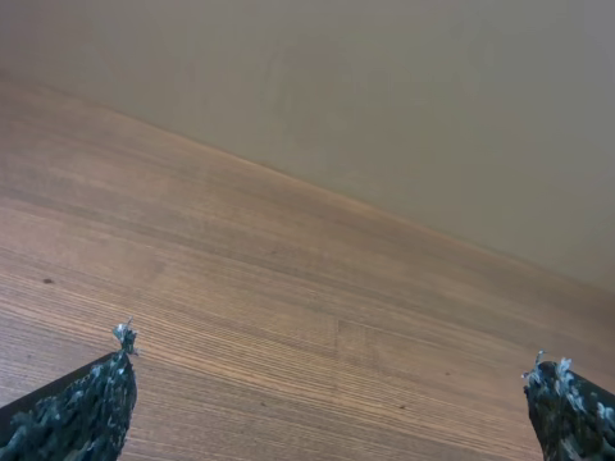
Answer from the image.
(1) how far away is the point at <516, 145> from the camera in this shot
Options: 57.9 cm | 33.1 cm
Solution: 57.9 cm
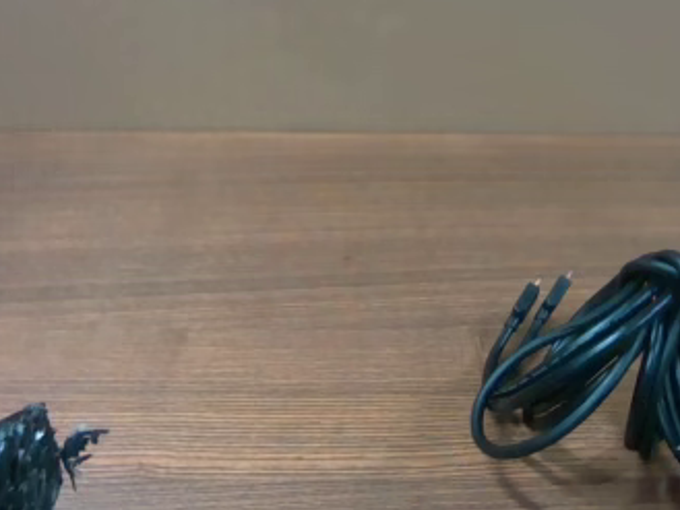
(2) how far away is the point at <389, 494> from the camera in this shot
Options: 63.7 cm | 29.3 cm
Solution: 29.3 cm
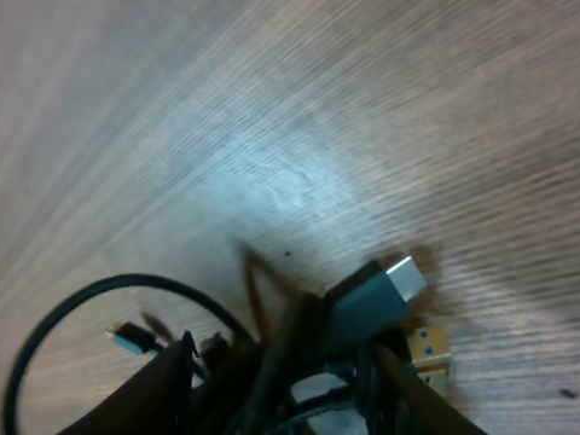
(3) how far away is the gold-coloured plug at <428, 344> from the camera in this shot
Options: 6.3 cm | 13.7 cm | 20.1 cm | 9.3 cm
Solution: 13.7 cm
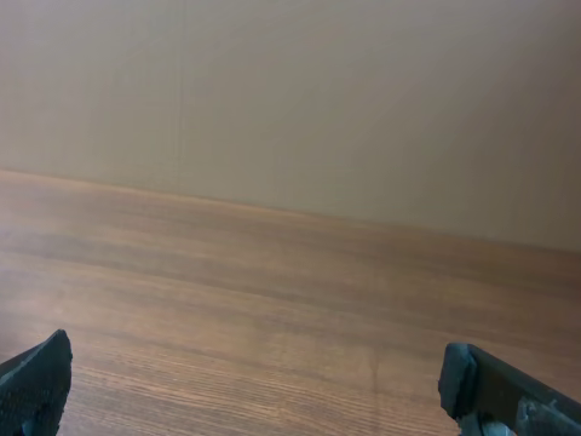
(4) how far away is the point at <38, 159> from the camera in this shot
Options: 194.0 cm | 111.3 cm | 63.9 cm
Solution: 63.9 cm
